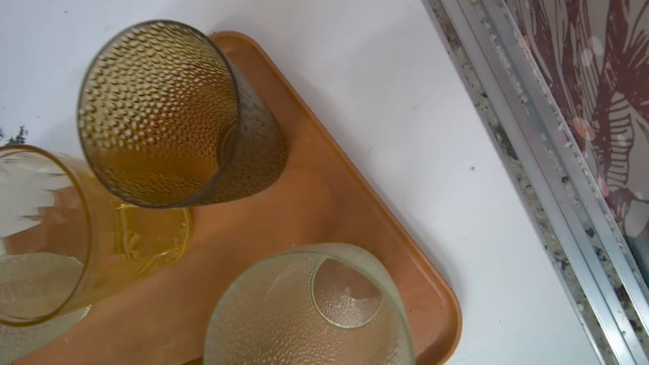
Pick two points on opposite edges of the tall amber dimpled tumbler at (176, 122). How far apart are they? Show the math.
Physical size ≈ 7.7 cm
Endpoints: (102, 181), (240, 73)
Size in the image = √((240 − 102)² + (181 − 73)²) = 175 px
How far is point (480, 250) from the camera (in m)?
0.224
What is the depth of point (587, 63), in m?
0.202
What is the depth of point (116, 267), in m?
0.171
